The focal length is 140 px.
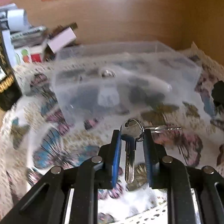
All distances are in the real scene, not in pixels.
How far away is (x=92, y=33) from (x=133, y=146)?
373 mm

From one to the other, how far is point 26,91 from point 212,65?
558 mm

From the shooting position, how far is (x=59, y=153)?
17.2cm

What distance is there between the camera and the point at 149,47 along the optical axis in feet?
1.029

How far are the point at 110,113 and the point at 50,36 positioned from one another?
248mm

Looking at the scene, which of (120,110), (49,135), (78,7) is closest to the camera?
(49,135)

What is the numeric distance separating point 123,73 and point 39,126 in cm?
18.1

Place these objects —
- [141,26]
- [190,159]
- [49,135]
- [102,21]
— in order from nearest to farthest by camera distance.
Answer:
[190,159], [49,135], [102,21], [141,26]

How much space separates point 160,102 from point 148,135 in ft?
0.465

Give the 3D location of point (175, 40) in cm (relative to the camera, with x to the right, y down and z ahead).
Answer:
(25.2, -28.9, 45.2)

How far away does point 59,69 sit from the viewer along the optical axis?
0.296 m

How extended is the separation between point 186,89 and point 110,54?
203 mm

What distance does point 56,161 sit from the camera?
6.40 inches

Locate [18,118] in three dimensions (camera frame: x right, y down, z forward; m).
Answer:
(-0.178, 0.016, 0.212)

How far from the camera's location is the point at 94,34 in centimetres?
36.8

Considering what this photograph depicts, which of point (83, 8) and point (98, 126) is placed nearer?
point (98, 126)

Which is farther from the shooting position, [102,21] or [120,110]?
[102,21]

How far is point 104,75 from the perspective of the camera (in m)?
0.270

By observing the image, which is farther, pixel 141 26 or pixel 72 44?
pixel 141 26

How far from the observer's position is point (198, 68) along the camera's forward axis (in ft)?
0.658

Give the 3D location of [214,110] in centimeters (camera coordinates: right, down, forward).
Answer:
(21.1, 0.3, 22.2)

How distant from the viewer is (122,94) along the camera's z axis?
0.640ft

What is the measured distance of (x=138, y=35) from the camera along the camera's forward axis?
1.334 feet
